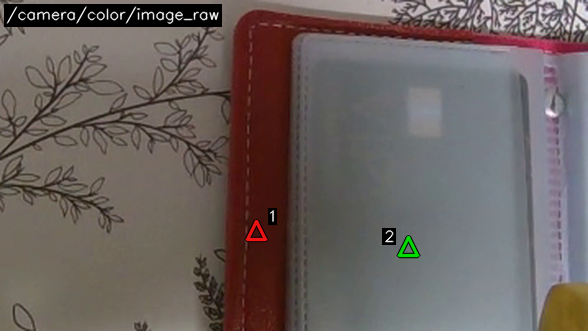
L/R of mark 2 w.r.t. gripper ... Right.
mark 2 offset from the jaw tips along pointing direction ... 4 cm.
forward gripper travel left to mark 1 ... 4 cm.
